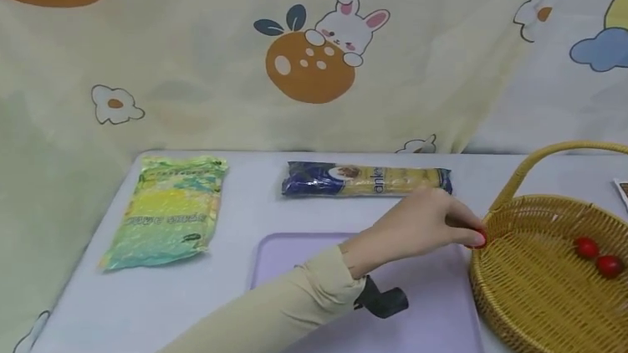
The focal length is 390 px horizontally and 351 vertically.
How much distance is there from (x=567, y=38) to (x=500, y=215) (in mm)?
304

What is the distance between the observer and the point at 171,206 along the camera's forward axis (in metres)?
0.631

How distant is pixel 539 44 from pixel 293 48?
355 millimetres

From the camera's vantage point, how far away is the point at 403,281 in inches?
21.41

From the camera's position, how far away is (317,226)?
2.031ft

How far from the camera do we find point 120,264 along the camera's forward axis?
584mm

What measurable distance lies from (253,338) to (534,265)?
412 millimetres

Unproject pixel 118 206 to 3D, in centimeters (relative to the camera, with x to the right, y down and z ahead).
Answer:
(-30.7, 5.0, 66.3)

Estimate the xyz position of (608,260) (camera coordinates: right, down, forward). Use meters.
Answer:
(0.415, 0.133, 0.522)

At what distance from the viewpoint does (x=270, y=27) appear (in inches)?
20.43

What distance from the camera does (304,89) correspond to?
1.936ft

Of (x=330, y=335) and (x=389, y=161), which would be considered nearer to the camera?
(x=330, y=335)

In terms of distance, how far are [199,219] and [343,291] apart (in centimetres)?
31.6

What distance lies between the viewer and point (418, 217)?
0.407 m

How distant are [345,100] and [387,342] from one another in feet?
1.242

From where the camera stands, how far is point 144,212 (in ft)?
2.051

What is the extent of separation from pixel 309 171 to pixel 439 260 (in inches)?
10.17

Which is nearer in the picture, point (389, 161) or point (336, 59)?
point (336, 59)

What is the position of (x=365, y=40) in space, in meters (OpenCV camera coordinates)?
(0.067, -0.199, 0.496)

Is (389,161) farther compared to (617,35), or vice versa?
(389,161)

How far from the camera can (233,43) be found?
0.543 m
